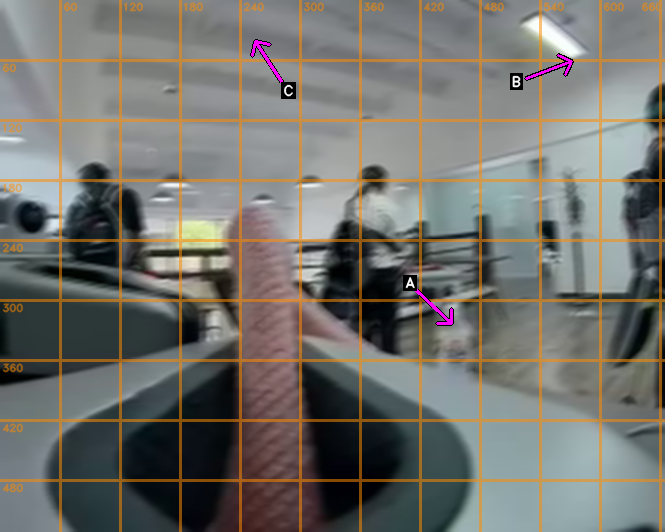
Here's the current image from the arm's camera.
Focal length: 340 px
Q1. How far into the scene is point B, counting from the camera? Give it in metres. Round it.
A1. It's roughly 4.0 metres from the lens.

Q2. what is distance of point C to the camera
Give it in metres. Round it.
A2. Maybe 3.4 metres.

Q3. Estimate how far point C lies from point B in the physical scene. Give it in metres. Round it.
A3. The distance is about 4.6 metres.

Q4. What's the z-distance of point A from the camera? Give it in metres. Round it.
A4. Maybe 0.7 metres.

